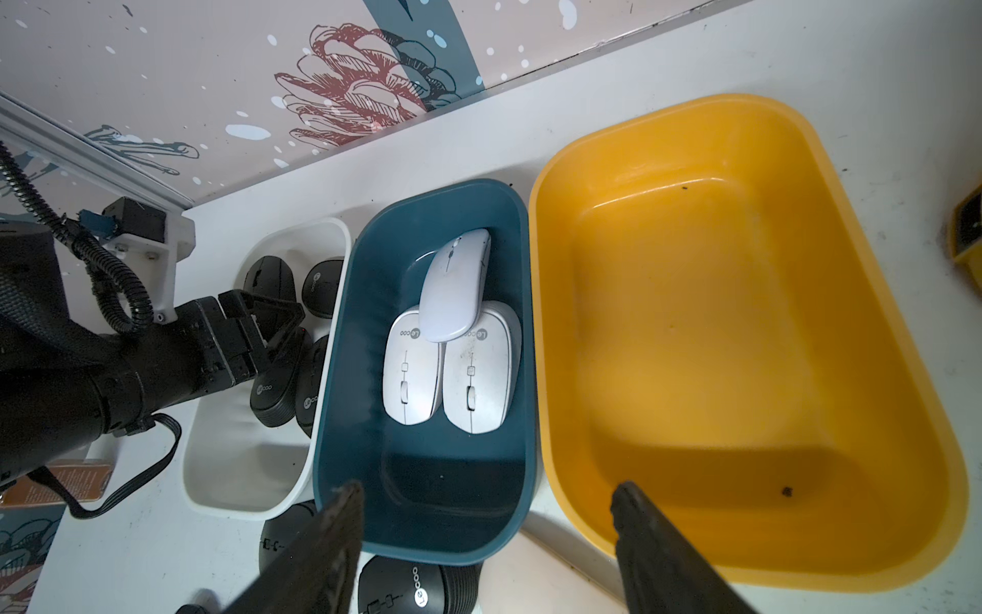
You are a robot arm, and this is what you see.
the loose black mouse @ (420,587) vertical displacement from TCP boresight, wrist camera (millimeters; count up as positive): -169
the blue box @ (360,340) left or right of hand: left
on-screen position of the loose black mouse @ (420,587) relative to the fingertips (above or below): below
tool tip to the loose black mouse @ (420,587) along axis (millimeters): 61
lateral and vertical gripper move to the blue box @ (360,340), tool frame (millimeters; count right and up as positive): -114, -72
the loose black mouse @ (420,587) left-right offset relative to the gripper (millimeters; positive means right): -46
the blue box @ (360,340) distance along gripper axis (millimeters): 191
